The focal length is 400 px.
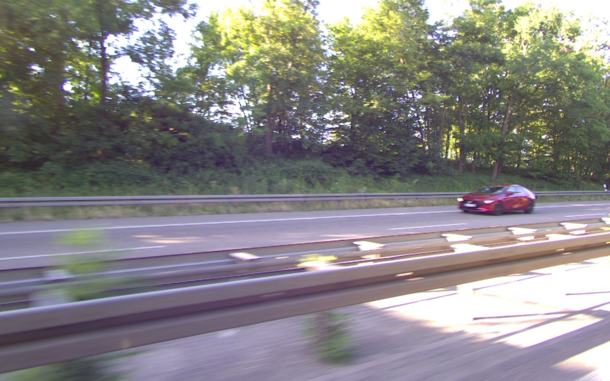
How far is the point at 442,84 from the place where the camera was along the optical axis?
28236 mm

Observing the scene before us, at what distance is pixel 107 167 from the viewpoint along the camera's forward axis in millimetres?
18347

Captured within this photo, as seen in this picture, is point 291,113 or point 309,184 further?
point 291,113

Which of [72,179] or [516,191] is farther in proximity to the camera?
[516,191]

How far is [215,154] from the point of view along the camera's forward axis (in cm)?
2159

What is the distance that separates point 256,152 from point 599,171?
39.2 meters

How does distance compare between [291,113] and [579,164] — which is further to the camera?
[579,164]

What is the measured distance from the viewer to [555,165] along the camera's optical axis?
40244mm

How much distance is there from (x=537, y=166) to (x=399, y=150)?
1810 cm

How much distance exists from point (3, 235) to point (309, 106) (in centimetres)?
1709

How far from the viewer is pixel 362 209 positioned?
19.1m

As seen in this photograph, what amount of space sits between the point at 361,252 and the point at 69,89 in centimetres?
1537

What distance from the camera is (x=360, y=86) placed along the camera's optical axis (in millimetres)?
27639

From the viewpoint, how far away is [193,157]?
67.4 feet

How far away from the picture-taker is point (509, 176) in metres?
36.7

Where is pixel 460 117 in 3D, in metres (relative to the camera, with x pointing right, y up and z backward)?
(12.61, 5.73, -33.79)

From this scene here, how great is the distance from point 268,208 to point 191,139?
570cm

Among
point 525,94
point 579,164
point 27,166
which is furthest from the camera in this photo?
point 579,164

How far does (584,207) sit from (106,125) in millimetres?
26065

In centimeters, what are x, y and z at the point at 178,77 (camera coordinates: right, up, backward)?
(-701, 600, -2166)

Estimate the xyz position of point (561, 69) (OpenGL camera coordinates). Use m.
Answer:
(18.45, 8.45, -30.43)

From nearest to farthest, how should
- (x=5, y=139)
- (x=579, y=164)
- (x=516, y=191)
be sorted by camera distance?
(x=5, y=139)
(x=516, y=191)
(x=579, y=164)

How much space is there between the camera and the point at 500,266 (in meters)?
4.36
